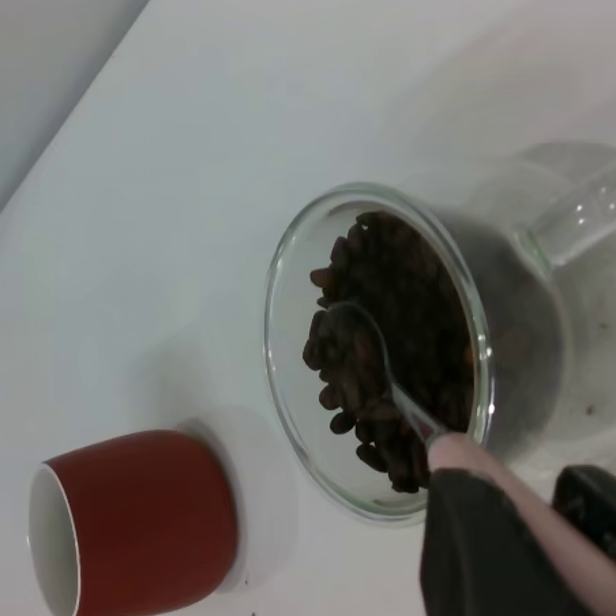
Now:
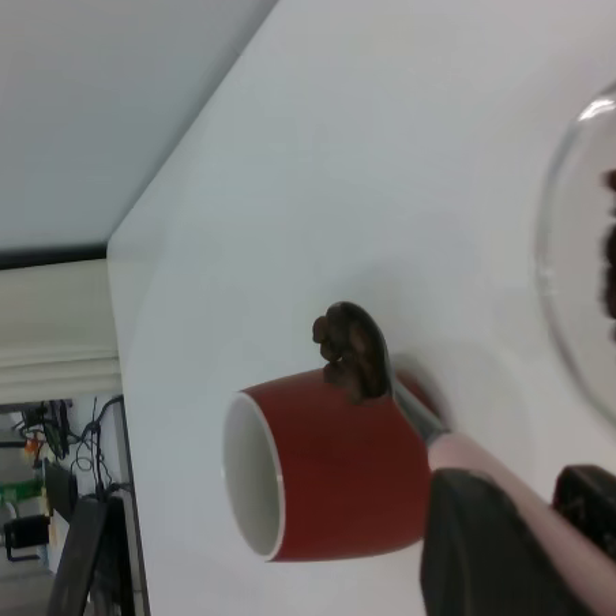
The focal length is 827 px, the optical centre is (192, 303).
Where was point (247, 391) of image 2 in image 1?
[50, 462]
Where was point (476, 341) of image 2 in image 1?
[251, 407]
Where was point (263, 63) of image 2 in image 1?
[70, 150]
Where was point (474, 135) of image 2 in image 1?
[242, 226]
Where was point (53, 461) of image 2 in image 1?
out of view
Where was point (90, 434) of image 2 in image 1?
out of view
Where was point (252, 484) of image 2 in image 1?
[56, 554]
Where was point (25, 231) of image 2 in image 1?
out of view
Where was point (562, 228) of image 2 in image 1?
[277, 316]
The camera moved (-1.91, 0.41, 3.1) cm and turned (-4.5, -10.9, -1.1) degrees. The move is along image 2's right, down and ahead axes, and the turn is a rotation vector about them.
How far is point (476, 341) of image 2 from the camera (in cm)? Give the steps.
Match in image 1: (251, 407)
Lens distortion: small
Without the rotation = (251, 407) rotated by (4.5, 10.9, 1.1) degrees = (411, 346)
Shift in x = 411 - 476 = -65 px
Pixels from centre = 411 - 192 = 219 px
Depth = (focal length * move right - pixels from centre * move ahead) / shift = (827 * (-1.91) - 219 * 3.1) / (-65) = (-1579.57 - 678.9) / (-65) = -2258.47 / (-65) = 34.7 cm
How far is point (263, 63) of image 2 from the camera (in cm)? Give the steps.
Match in image 1: (70, 150)
Lens distortion: small
Without the rotation = (70, 150) rotated by (4.5, 10.9, 1.1) degrees = (231, 82)
Shift in x = 231 - 263 = -32 px
Pixels from centre = 231 - 192 = 39 px
Depth = (focal length * move right - pixels from centre * move ahead) / shift = (827 * (-1.91) - 39 * 3.1) / (-32) = (-1579.57 - 120.9) / (-32) = -1700.47 / (-32) = 53.1 cm
